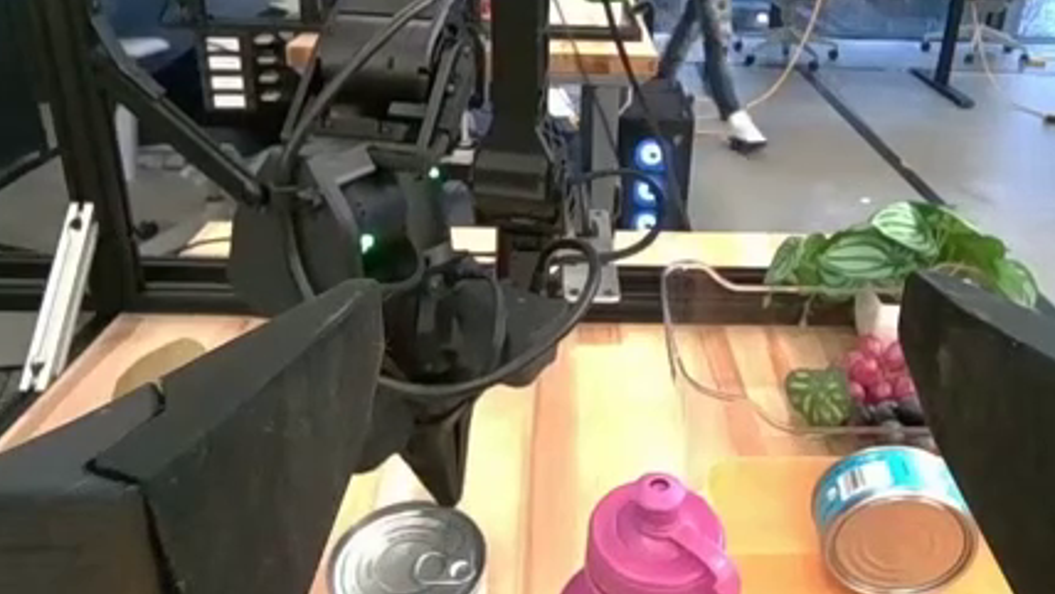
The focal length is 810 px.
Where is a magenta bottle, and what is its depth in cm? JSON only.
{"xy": [651, 585], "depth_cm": 25.0}
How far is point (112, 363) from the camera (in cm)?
63.5
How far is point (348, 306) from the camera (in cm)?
9.4
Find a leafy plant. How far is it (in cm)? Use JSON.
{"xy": [915, 237], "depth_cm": 61.6}
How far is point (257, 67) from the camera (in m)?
1.805
